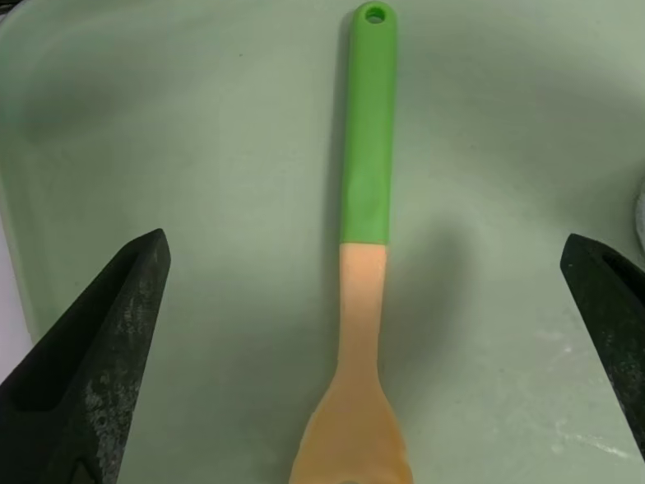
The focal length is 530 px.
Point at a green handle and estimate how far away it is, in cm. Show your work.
Pixel: (374, 25)
Endpoints: (364, 242), (374, 2)
Span in the image = sqrt((374 - 364)**2 + (242 - 2)**2) = 240 px
Real span ~ 7.5 cm
Depth = focal length * real span / span in the image = 530 * 7.5 / 240 = 16.6 cm
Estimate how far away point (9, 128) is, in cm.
16.9
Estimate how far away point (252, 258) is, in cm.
16.9
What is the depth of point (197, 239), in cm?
17.0
